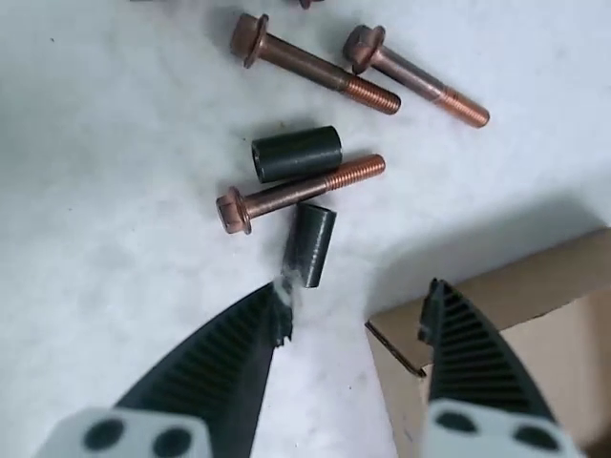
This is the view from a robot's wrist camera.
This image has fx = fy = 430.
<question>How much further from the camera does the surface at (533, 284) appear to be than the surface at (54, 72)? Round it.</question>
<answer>4 centimetres</answer>
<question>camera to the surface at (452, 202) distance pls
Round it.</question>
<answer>20 centimetres</answer>
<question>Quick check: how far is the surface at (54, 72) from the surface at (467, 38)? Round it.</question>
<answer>17 centimetres</answer>
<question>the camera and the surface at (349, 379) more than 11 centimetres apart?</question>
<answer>yes</answer>
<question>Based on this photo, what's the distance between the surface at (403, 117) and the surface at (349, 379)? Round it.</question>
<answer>12 centimetres</answer>
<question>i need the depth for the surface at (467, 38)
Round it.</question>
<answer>19 centimetres</answer>
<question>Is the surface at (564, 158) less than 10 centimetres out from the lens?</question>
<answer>no</answer>
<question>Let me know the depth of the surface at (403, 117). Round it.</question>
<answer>19 centimetres</answer>
